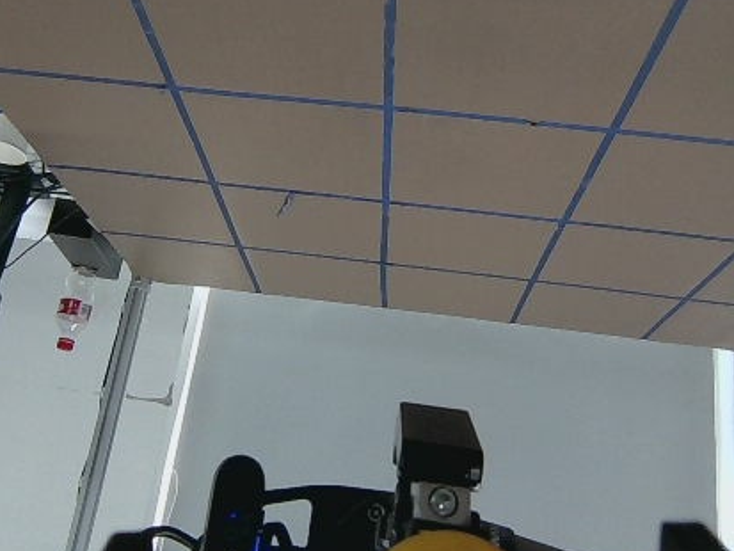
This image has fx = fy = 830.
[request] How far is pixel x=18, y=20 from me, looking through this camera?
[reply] The camera is 816 millimetres from pixel x=18, y=20.
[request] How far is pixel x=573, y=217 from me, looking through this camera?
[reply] The camera is 1094 millimetres from pixel x=573, y=217.
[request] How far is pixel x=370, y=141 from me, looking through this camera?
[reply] The camera is 965 millimetres from pixel x=370, y=141.
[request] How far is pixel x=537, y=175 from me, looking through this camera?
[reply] The camera is 992 millimetres from pixel x=537, y=175.
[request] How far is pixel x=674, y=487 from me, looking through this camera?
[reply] The camera is 2191 millimetres from pixel x=674, y=487.
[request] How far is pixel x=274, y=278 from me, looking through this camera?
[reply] The camera is 1488 millimetres from pixel x=274, y=278.
